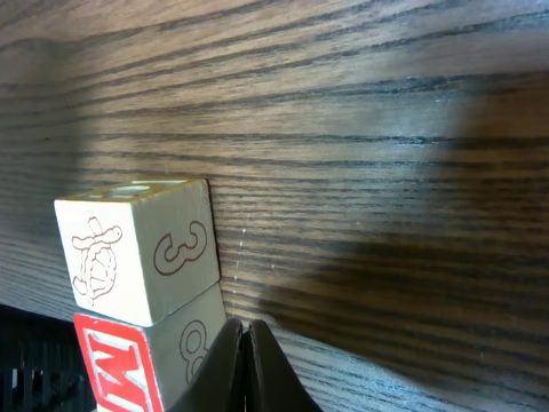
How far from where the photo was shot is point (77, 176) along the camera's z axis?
13.1cm

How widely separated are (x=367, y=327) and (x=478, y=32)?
6.5cm

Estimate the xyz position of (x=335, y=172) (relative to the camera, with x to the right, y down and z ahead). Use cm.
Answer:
(1.4, -0.8, 8.5)

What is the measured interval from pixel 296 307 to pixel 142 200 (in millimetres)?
49

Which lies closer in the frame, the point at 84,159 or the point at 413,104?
the point at 413,104

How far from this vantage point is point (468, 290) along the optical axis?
0.257ft

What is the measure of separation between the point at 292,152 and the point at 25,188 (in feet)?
0.42

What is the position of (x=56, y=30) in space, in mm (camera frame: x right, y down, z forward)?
(-73, -59, 118)

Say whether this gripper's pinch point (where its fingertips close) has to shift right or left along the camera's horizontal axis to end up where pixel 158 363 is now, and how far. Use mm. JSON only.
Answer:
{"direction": "left", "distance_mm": 20}

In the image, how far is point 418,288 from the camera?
0.08 m

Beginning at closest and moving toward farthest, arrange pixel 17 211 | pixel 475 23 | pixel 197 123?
pixel 475 23 → pixel 197 123 → pixel 17 211

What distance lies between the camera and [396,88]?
0.247 feet

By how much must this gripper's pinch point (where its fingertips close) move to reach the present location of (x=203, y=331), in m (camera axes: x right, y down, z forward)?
(-0.012, 0.000, 0.006)

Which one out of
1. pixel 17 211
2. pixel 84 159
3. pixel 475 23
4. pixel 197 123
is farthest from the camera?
pixel 17 211

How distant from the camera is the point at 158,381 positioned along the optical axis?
0.09m

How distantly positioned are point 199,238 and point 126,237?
0.89 inches

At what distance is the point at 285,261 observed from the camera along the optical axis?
0.10 m

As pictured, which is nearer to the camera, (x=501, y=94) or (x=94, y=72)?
(x=501, y=94)

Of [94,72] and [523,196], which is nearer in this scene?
[523,196]

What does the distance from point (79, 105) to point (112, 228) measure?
63 mm

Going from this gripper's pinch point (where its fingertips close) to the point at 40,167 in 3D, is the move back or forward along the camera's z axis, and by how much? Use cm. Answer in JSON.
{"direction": "forward", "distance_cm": 4.6}

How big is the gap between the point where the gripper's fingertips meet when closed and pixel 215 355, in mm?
24

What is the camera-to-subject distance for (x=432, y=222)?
0.08 metres

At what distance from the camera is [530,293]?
0.07 meters

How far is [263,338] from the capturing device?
0.264 feet

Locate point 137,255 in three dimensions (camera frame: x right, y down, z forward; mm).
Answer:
(-30, 11, 80)

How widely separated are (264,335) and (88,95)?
0.312 feet
